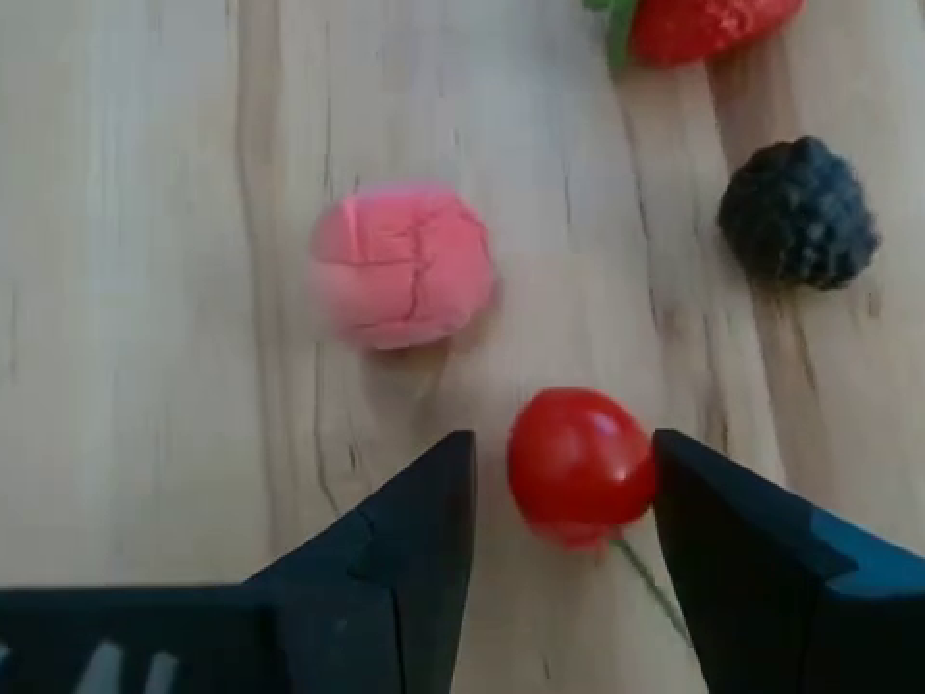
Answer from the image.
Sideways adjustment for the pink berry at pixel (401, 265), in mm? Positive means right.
-28
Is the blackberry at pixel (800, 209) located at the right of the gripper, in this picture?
Yes.
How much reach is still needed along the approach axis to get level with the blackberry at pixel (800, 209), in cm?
0.8
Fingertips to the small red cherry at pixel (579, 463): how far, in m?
0.013
